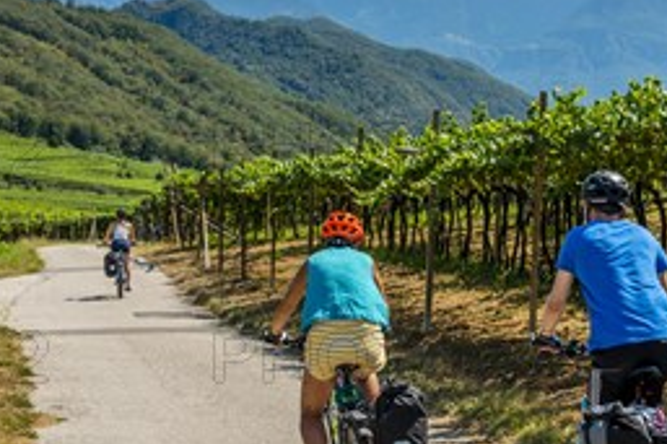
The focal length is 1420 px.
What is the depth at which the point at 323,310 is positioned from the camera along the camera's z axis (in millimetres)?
8795

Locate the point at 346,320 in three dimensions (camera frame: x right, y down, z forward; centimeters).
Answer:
(8, 61, 880)

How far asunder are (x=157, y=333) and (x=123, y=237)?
11.1 m

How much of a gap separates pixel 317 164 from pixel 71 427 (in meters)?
26.1

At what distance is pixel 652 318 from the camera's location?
24.7 ft

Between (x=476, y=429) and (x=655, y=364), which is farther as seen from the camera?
(x=476, y=429)

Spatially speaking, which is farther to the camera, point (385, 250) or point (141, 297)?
point (385, 250)

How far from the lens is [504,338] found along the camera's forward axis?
68.0 feet

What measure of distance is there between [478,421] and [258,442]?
234 cm

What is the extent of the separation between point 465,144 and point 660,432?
20.3 meters

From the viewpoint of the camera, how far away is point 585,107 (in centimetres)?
2252

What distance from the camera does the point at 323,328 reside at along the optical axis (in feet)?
29.0

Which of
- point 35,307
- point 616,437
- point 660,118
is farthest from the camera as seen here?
point 35,307

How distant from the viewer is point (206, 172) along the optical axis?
6026 cm

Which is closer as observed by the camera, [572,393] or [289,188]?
[572,393]

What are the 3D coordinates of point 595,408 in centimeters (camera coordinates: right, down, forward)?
(138, 99, 739)

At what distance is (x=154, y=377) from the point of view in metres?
19.0

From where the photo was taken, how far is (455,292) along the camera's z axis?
95.0 feet

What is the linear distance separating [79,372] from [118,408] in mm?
3917

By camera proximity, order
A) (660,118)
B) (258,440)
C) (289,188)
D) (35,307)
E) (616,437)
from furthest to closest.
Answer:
(289,188) → (35,307) → (660,118) → (258,440) → (616,437)

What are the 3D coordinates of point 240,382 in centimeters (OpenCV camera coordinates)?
(-117, 203, 1810)

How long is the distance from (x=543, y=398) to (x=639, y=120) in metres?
6.76

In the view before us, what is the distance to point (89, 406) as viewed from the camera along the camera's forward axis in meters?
16.2
